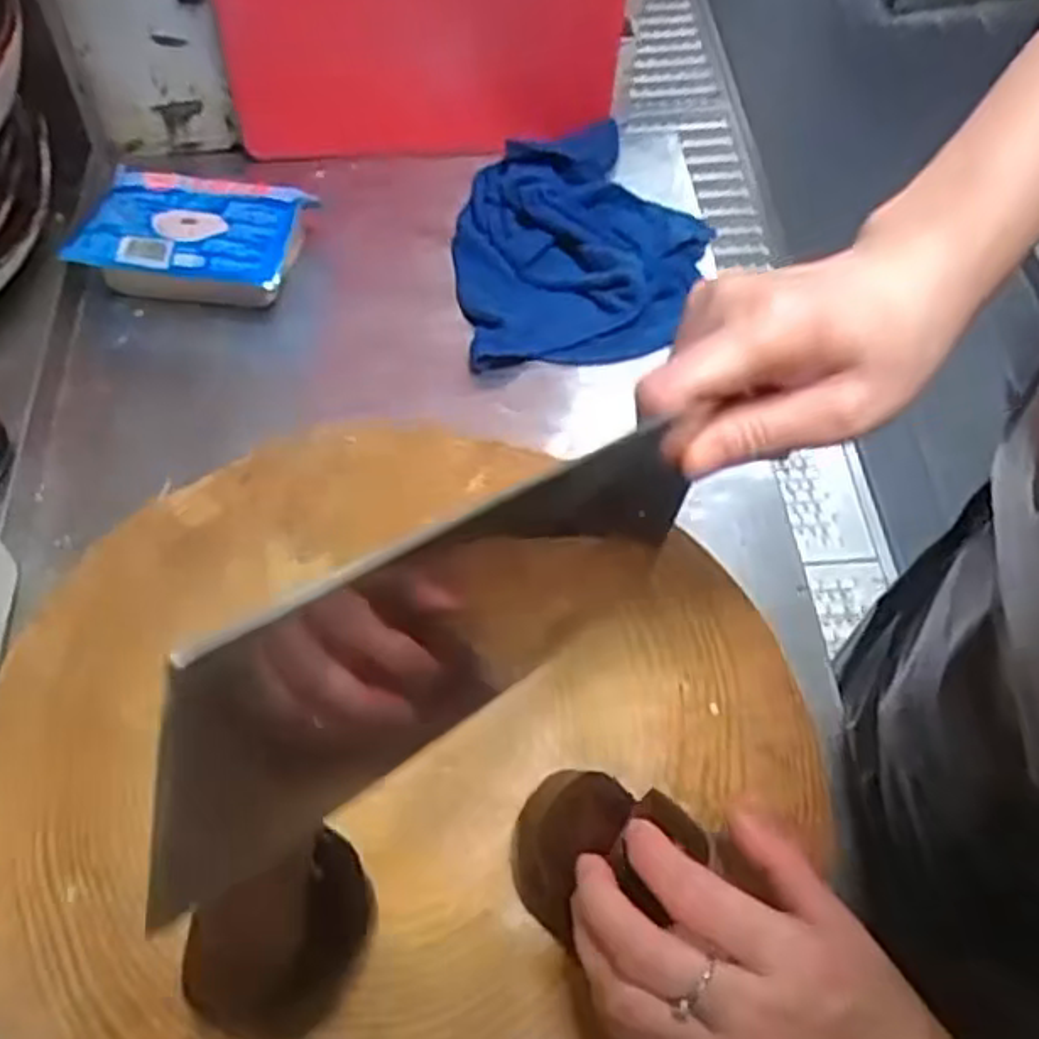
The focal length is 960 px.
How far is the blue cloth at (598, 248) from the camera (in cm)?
70.1
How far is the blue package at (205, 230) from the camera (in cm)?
68.9
